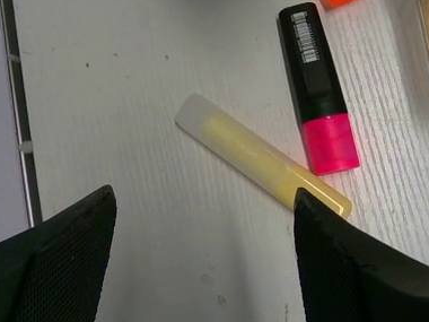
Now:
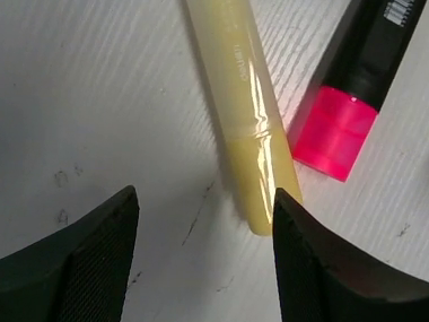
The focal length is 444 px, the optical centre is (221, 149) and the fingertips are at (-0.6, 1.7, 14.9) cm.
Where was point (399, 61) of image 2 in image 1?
[335, 76]
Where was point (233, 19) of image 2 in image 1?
[226, 131]
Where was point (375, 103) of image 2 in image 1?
[341, 109]
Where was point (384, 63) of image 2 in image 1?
[326, 85]
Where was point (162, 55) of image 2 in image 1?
[209, 176]
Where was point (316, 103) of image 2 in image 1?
[307, 136]
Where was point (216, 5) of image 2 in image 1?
[213, 131]
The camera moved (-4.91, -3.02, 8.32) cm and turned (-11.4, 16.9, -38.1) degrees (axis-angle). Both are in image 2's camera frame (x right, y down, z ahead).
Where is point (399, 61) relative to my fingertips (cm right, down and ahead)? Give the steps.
Same point in image 1: (335, 76)
Lens distortion: small
Without the rotation = (335, 76) rotated by (11.4, -16.9, 38.1) degrees = (261, 38)
Disparity in x = 261 - 399 = -138 px
Pixels from centre = 261 - 221 = 40 px
Depth = (focal length × move right - pixels from centre × move ahead) / disparity = (444 × (-4.91) - 40 × 8.32) / (-138) = (-2180.04 - 332.8) / (-138) = -2512.84 / (-138) = 18.2 cm
Right of the camera = (x - centre x) × depth / focal length = (399 - 221) × 18.2 / 444 = 7.3 cm
Down from the camera = (y - centre y) × depth / focal length = (61 - 149) × 18.2 / 444 = -3.6 cm
From the fingertips = (right, down, depth) - fingertips = (7.3, -3.6, 18.2) - (-0.6, 1.7, 14.9) = (7.9, -5.3, 3.3) cm
Between the fingers? no
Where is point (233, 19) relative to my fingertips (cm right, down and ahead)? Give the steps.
Same point in image 1: (226, 131)
Lens distortion: small
Without the rotation = (226, 131) rotated by (11.4, -16.9, 38.1) degrees = (140, 8)
Disparity in x = 140 - 233 = -93 px
Pixels from centre = 140 - 221 = -81 px
Depth = (focal length × move right - pixels from centre × move ahead) / disparity = (444 × (-4.91) - (-81) × 8.32) / (-93) = (-2180.04 - (-673.92)) / (-93) = -1506.12 / (-93) = 16.2 cm
Right of the camera = (x - centre x) × depth / focal length = (233 - 221) × 16.2 / 444 = 0.4 cm
Down from the camera = (y - centre y) × depth / focal length = (19 - 149) × 16.2 / 444 = -4.7 cm
From the fingertips = (right, down, depth) - fingertips = (0.4, -4.7, 16.2) - (-0.6, 1.7, 14.9) = (1.0, -6.4, 1.3) cm
Between the fingers? no
